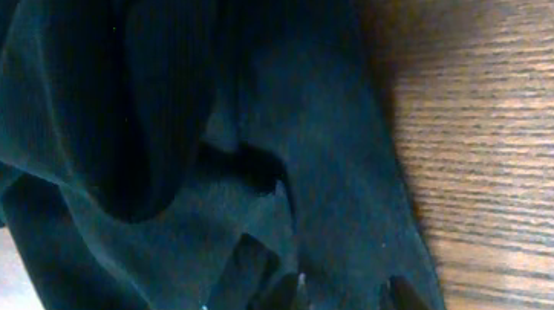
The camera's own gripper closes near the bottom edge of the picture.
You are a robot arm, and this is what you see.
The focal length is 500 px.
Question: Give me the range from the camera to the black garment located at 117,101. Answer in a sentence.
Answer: That's 81 mm.

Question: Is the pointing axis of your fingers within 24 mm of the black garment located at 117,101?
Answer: no

